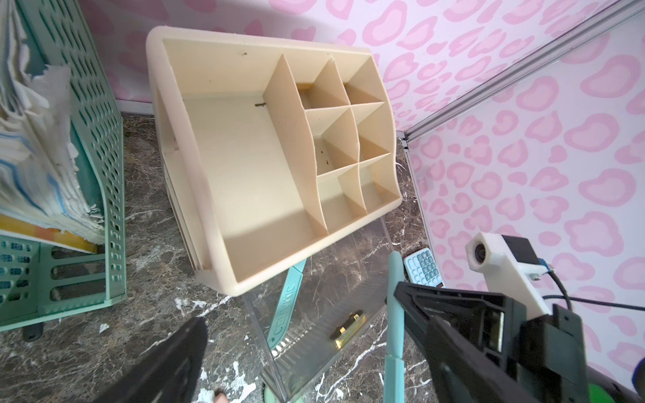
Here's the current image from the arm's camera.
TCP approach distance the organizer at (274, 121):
16.6 centimeters
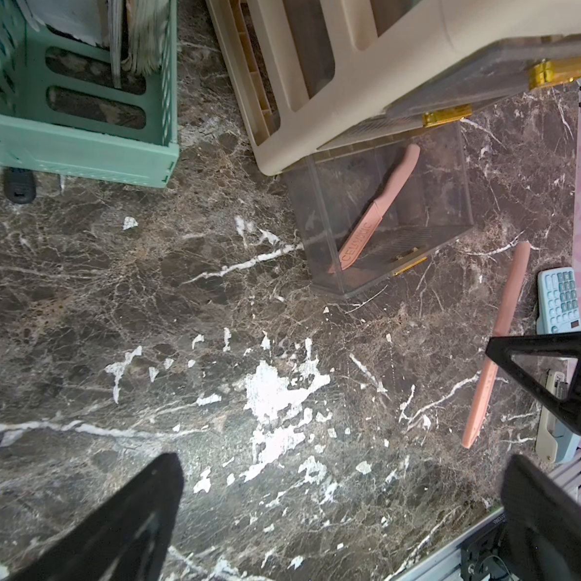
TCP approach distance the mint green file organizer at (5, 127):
10.6 centimeters
